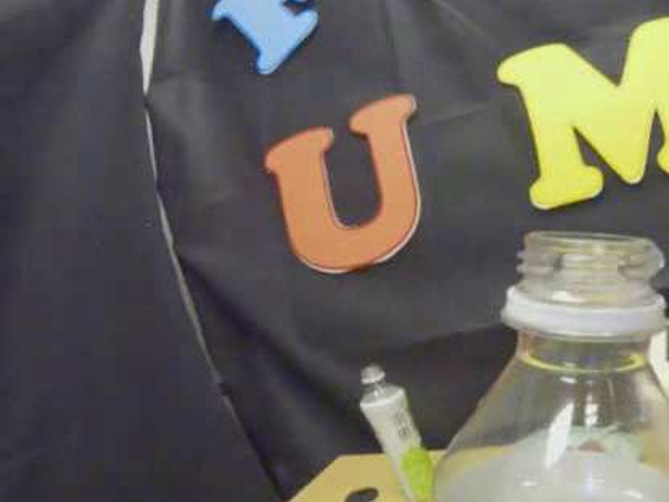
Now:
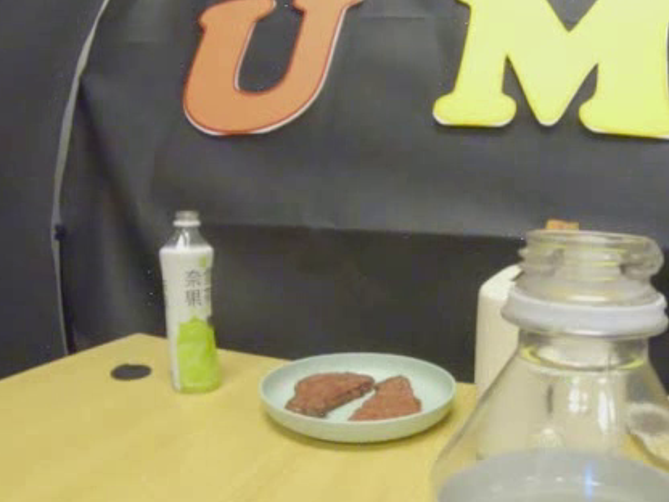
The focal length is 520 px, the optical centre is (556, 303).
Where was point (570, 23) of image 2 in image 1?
[614, 76]
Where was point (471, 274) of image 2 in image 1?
hidden
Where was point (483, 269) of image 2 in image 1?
hidden
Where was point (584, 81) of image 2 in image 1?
[651, 129]
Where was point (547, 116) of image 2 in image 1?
[632, 174]
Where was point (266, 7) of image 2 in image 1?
[325, 138]
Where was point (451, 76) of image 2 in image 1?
[532, 161]
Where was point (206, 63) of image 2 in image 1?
[297, 207]
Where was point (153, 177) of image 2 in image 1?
[298, 325]
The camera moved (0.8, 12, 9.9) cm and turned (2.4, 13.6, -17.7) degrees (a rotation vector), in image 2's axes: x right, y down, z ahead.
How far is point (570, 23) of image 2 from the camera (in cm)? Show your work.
In image 1: (614, 76)
Lens distortion: too large to triangulate
Depth by eye ≈ 64.8 cm
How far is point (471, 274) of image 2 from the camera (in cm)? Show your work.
In image 1: hidden, so can't triangulate
Depth by eye ≈ 66.5 cm
